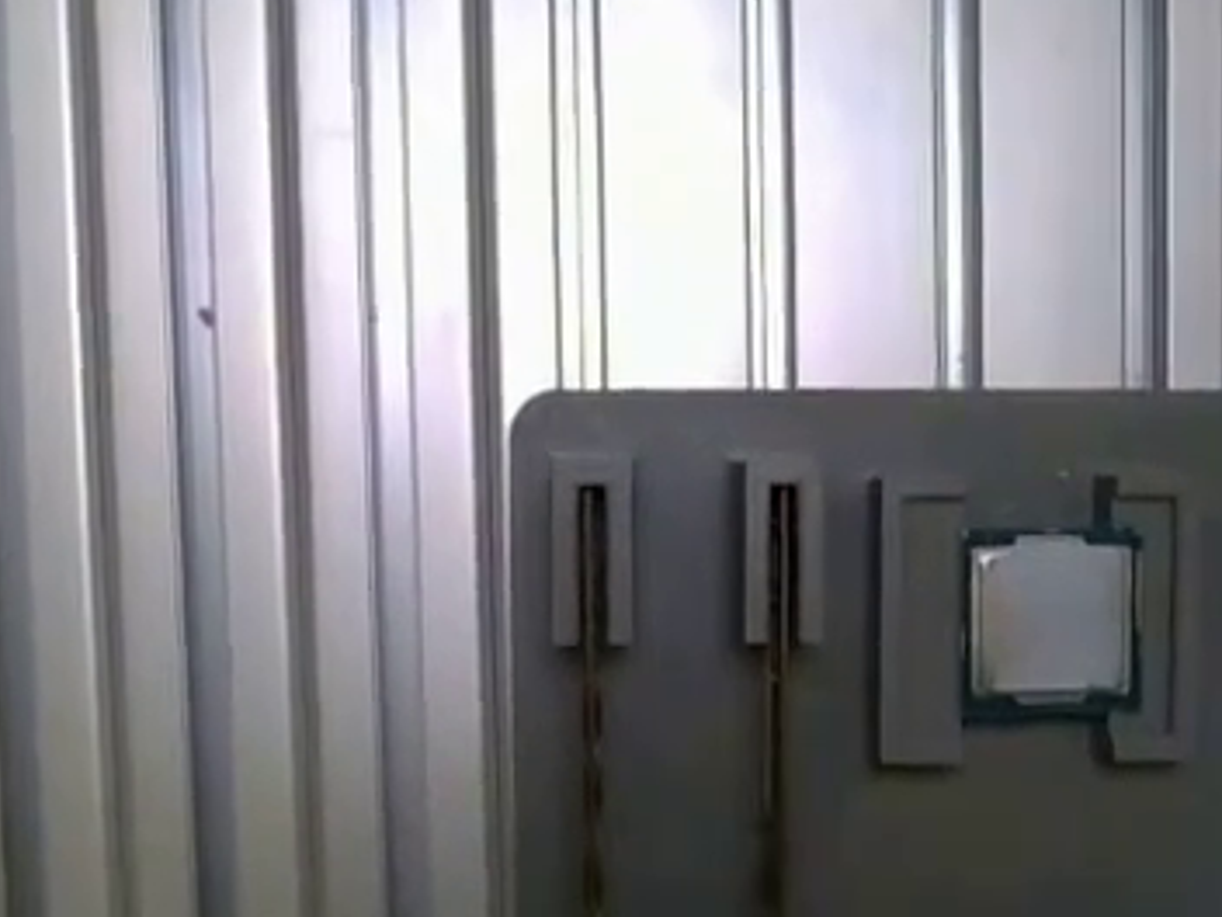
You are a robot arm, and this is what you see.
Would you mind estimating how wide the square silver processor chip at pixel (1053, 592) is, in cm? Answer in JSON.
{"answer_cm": 3.3}
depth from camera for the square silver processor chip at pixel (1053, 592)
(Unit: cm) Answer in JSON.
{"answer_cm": 26.9}
